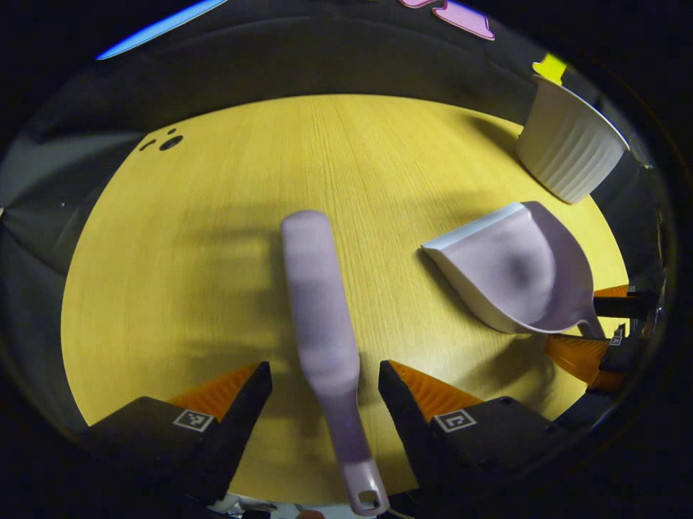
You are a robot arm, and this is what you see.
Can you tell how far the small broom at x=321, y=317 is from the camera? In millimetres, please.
The camera is 120 mm from the small broom at x=321, y=317.

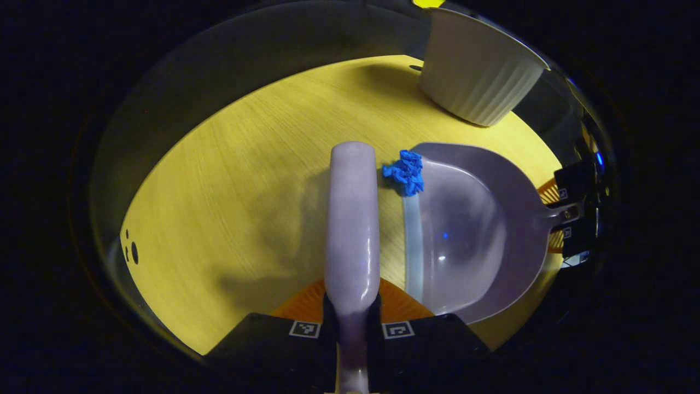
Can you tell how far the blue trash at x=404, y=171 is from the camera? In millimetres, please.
The camera is 159 mm from the blue trash at x=404, y=171.

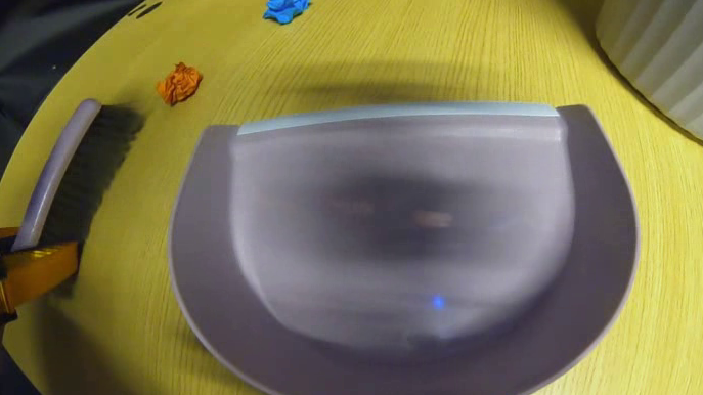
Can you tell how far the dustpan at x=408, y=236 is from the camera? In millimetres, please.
The camera is 154 mm from the dustpan at x=408, y=236.

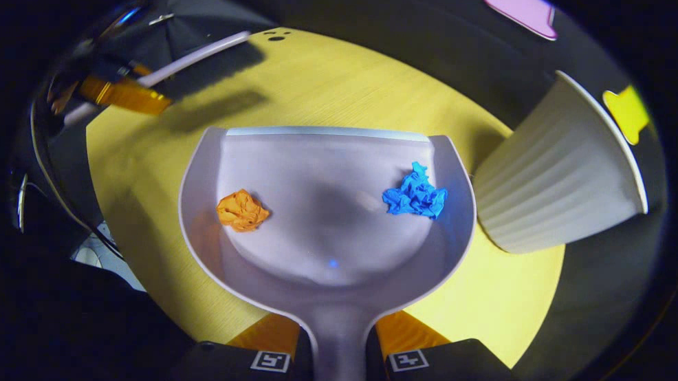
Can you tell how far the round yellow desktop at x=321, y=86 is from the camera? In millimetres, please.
The camera is 295 mm from the round yellow desktop at x=321, y=86.

